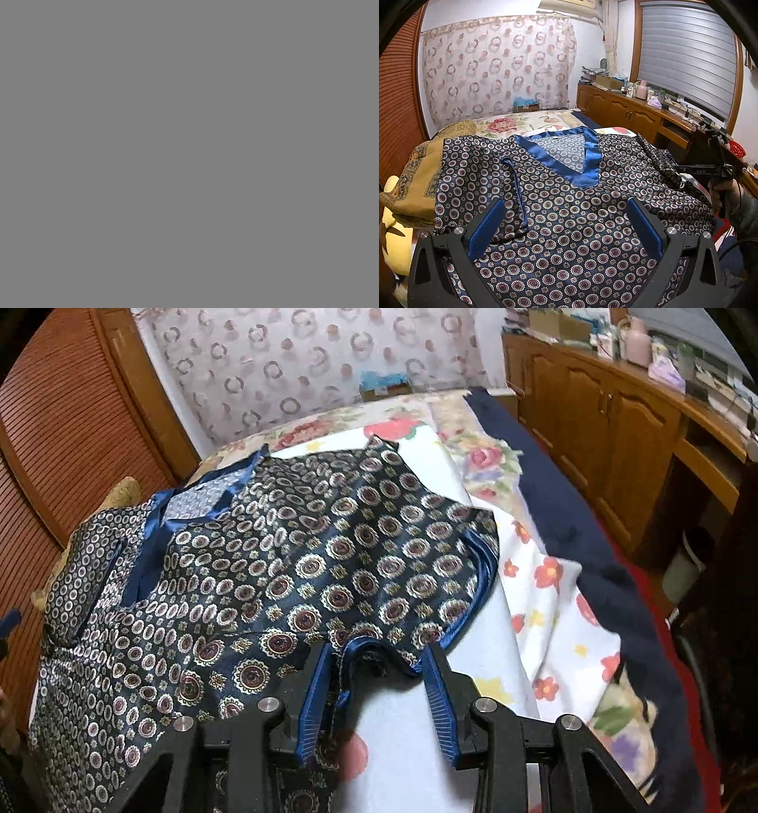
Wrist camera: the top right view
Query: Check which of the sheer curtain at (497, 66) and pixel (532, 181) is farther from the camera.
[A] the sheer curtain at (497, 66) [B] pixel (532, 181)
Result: A
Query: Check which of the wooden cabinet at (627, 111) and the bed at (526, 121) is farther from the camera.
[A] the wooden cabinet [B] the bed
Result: A
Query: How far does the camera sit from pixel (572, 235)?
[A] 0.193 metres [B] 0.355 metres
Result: A
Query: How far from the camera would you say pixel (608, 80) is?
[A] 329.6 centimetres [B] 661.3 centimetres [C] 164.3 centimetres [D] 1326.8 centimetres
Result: C
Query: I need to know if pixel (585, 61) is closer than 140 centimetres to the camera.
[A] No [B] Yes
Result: A
